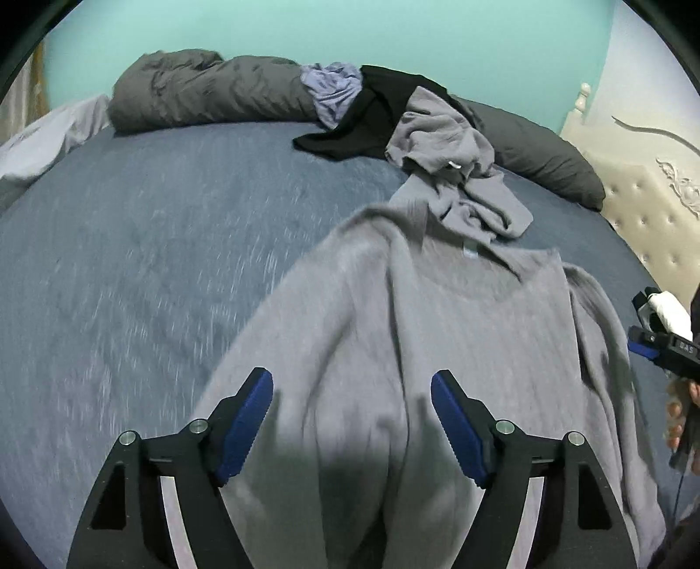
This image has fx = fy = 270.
Tell me how far into the scene the spot at (454, 301) sits, measured from the camera.
256mm.
Tell me: the spot at (416, 435) or the spot at (269, 258), which is nearer the camera?
The spot at (416, 435).
For this image, is the spot at (443, 78) less than 500mm away from the camera?
Nope.
Would you say the spot at (461, 79) or the spot at (187, 202) is farther from the camera?
The spot at (461, 79).
How far away from the viewer does the spot at (350, 197) sit?
363mm.
